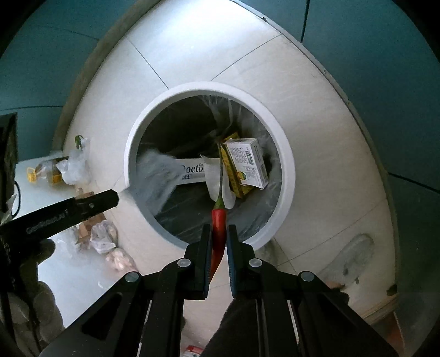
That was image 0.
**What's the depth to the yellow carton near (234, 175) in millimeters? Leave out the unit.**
306

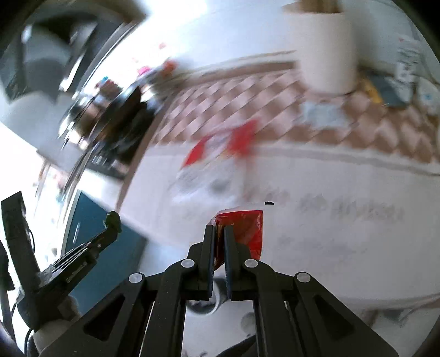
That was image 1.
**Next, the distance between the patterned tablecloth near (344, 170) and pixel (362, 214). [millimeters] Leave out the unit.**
75

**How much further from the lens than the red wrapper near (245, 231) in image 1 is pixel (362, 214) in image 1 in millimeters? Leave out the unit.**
46

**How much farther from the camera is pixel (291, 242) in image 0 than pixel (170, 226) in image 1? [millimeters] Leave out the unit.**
100

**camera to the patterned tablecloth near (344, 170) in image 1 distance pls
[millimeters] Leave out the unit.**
212

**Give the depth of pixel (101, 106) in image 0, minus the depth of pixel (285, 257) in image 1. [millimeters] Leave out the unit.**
349

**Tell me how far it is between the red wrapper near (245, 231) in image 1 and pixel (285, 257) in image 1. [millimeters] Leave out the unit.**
128

